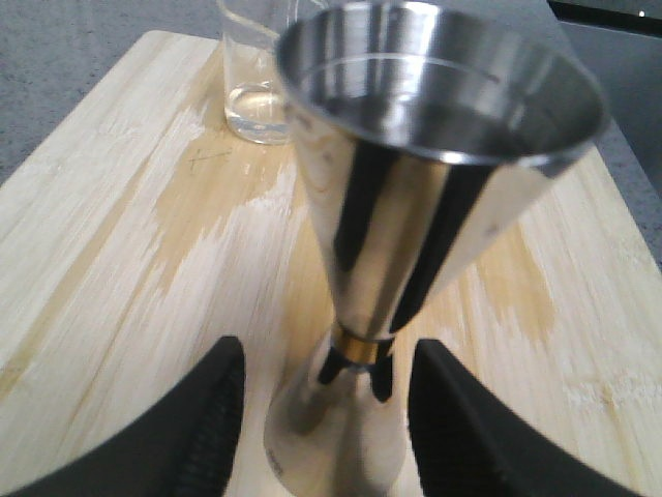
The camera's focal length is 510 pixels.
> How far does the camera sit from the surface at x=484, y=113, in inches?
3.7in
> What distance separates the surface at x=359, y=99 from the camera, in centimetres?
9.5cm
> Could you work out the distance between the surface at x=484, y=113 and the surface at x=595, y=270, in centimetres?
15.3cm
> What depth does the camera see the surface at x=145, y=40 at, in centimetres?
32.0cm
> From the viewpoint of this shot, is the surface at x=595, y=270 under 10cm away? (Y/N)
N
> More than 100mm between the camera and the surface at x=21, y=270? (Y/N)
Y
